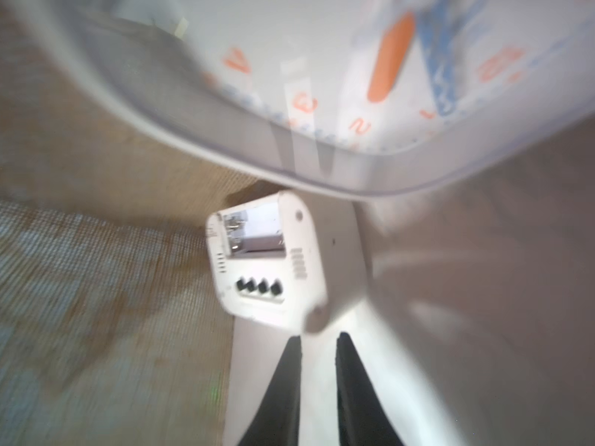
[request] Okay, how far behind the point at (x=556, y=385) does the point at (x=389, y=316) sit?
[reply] 0.042 m
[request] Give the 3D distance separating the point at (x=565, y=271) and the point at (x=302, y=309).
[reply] 0.084 m
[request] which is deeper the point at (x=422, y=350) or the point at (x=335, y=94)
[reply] The point at (x=422, y=350)
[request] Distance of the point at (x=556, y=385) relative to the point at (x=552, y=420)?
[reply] 0.011 m
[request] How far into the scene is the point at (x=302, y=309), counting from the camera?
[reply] 0.098 m
